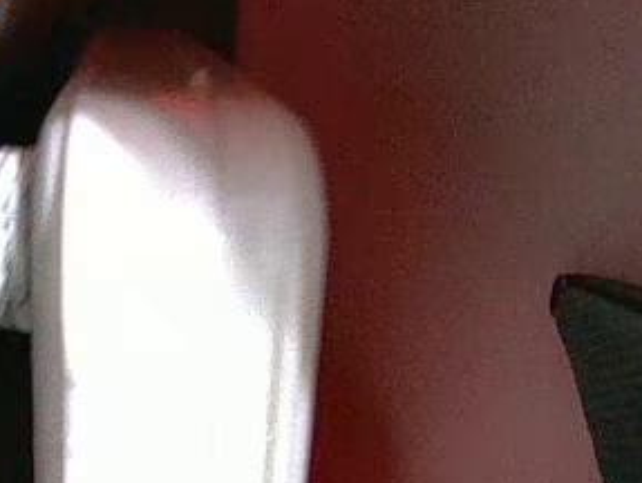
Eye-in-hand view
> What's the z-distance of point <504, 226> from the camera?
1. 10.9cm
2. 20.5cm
1.
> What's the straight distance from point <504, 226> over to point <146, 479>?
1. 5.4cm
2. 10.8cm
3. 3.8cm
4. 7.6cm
1.
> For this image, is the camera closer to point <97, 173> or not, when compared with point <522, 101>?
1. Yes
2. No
1.
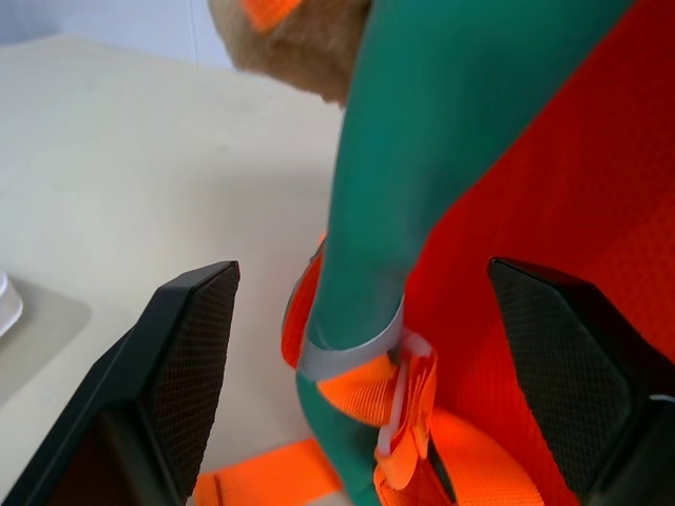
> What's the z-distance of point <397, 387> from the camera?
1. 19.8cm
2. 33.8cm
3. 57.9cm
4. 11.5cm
4.
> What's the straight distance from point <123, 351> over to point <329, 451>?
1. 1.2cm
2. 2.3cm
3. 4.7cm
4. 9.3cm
4.
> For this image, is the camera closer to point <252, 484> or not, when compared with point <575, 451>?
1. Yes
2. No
2.
